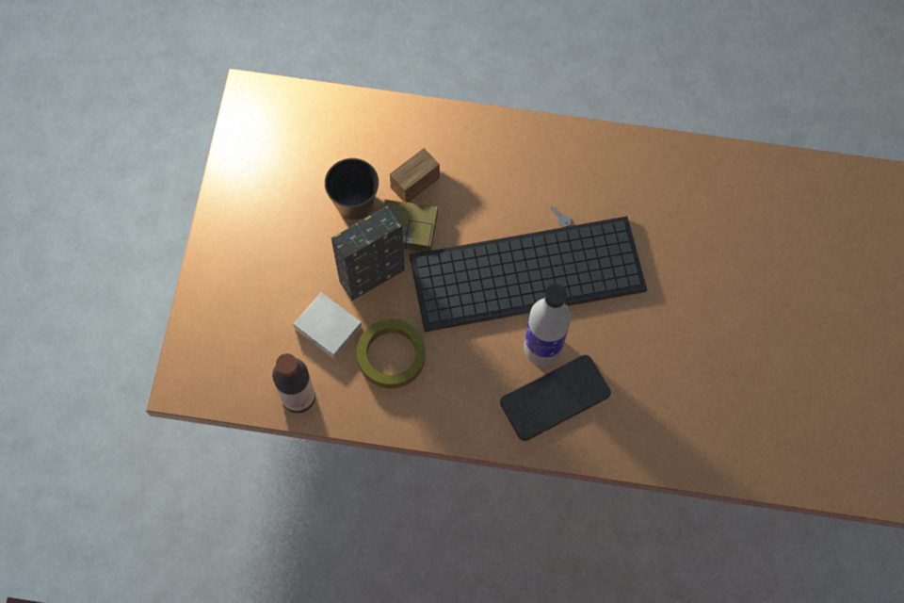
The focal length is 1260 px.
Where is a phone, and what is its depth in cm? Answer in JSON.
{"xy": [555, 398], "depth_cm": 192.8}
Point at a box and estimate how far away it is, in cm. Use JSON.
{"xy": [328, 325], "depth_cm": 194.7}
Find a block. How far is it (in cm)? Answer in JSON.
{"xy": [414, 175], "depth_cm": 201.0}
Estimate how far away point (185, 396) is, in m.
1.930
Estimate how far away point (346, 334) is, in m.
1.943
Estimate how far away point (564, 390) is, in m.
1.932
